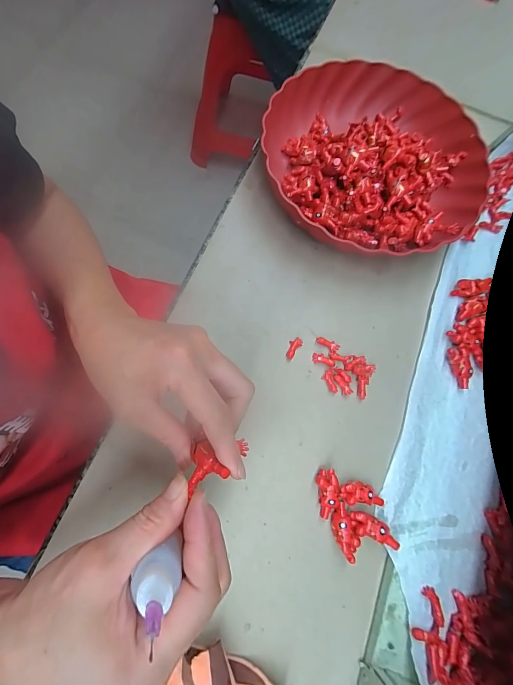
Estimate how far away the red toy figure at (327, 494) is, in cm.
27.0
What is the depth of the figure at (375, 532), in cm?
26.3
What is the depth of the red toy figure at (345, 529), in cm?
26.2
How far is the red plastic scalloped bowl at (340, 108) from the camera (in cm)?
34.6
